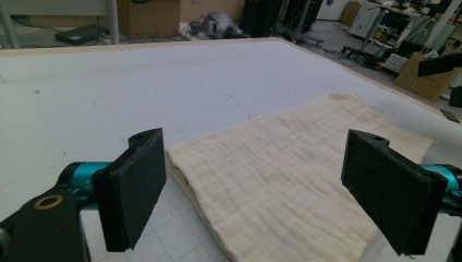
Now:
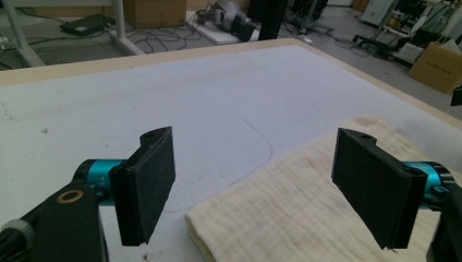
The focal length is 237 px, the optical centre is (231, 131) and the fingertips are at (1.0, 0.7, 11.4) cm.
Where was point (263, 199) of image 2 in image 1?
[236, 144]
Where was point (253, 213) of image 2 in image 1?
[226, 153]
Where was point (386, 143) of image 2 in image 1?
[356, 113]
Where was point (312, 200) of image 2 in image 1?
[283, 150]
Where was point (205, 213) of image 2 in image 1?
[181, 148]
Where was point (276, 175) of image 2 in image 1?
[250, 128]
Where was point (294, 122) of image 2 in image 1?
[272, 96]
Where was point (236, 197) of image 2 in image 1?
[212, 140]
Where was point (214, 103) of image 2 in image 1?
[197, 79]
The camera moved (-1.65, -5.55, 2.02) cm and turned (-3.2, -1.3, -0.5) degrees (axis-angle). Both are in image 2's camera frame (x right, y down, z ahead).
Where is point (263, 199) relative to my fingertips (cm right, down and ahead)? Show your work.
Match in image 1: (236, 144)
Lens distortion: small
Corrected for the turn = (236, 144) rotated by (3.2, 1.3, 0.5) degrees = (241, 131)
Disparity in y = 131 - 199 = -68 px
Pixels from centre = 131 - 131 = 0 px
Depth = (focal length * move down - pixels from centre * move ahead) / disparity = (237 * (-5.55) - 0 * 2.02) / (-68) = (-1315.35 - 0) / (-68) = -1315.35 / (-68) = 19.3 cm
Right of the camera = (x - centre x) * depth / focal length = (263 - 231) * 19.3 / 237 = 2.6 cm
Down from the camera = (y - centre y) * depth / focal length = (199 - 131) * 19.3 / 237 = 5.5 cm
Offset = (right, down, depth) - fingertips = (2.6, 5.5, 19.3) - (1.0, 0.7, 11.4) = (1.6, 4.8, 7.9) cm
If I closed now, would that point be between the fingertips? no
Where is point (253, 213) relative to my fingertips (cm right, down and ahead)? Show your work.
Match in image 1: (226, 153)
Lens distortion: small
Corrected for the turn = (226, 153) rotated by (3.2, 1.3, 0.5) degrees = (231, 140)
Disparity in y = 140 - 213 = -73 px
Pixels from centre = 140 - 131 = 9 px
Depth = (focal length * move down - pixels from centre * move ahead) / disparity = (237 * (-5.55) - 9 * 2.02) / (-73) = (-1315.35 - 18.18) / (-73) = -1333.53 / (-73) = 18.3 cm
Right of the camera = (x - centre x) * depth / focal length = (253 - 231) * 18.3 / 237 = 1.7 cm
Down from the camera = (y - centre y) * depth / focal length = (213 - 131) * 18.3 / 237 = 6.3 cm
Offset = (right, down, depth) - fingertips = (1.7, 6.3, 18.3) - (1.0, 0.7, 11.4) = (0.7, 5.6, 6.9) cm
If I closed now, would that point be between the fingertips? no
